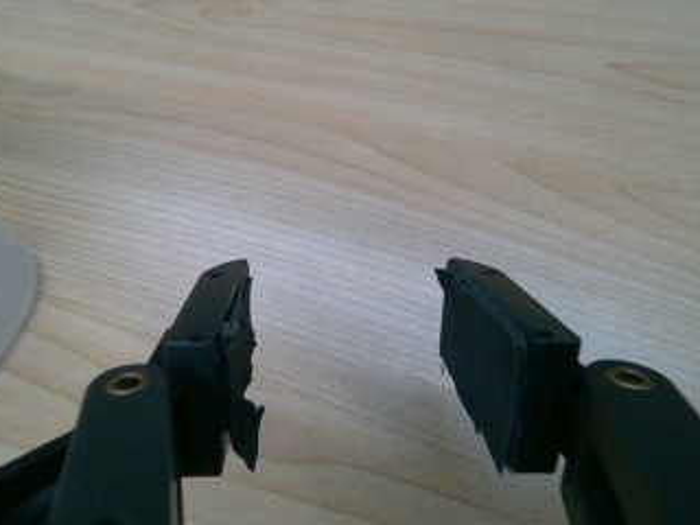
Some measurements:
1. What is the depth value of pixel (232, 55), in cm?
20.6
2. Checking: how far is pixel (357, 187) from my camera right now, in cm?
16.6
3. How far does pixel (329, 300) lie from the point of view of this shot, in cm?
14.6
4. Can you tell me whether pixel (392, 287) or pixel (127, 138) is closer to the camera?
pixel (392, 287)
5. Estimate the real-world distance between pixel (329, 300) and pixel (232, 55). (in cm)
12.8
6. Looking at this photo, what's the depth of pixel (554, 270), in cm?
14.6
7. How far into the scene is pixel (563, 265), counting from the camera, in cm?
14.6
